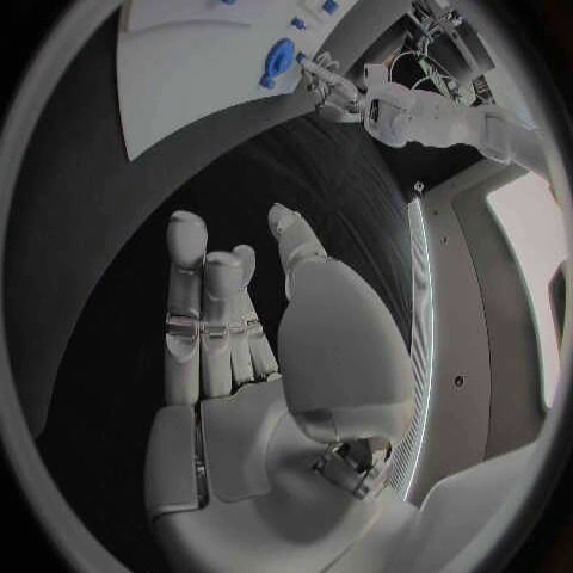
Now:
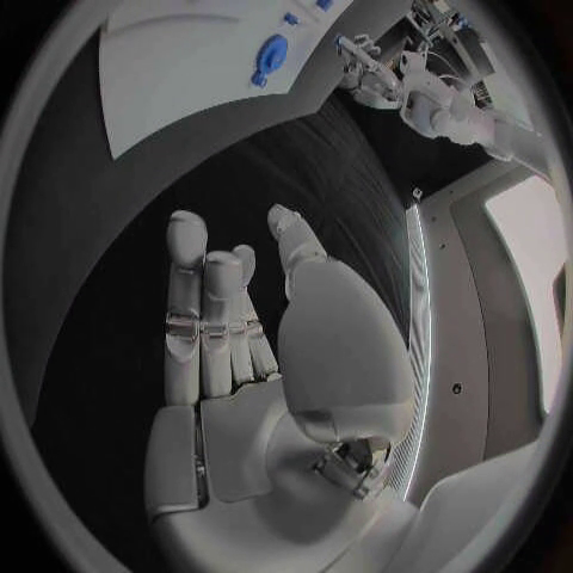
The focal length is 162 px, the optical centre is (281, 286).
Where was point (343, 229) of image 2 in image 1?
[346, 225]
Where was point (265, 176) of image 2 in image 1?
[269, 173]
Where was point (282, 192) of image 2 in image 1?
[285, 190]
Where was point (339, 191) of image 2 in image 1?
[342, 187]
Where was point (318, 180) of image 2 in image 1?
[321, 177]
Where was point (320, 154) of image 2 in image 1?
[322, 151]
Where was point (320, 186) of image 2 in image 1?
[323, 183]
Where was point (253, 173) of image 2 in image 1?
[257, 171]
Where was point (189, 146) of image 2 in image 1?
[201, 146]
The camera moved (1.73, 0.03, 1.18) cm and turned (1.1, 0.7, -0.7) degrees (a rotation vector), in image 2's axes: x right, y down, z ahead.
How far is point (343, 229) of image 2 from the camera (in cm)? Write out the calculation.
Same point in image 1: (346, 225)
Lens distortion: too large to triangulate
Estimated depth ~ 109.8 cm
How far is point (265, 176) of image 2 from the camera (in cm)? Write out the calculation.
Same point in image 1: (269, 173)
Lens distortion: too large to triangulate
Estimated depth ~ 79.9 cm
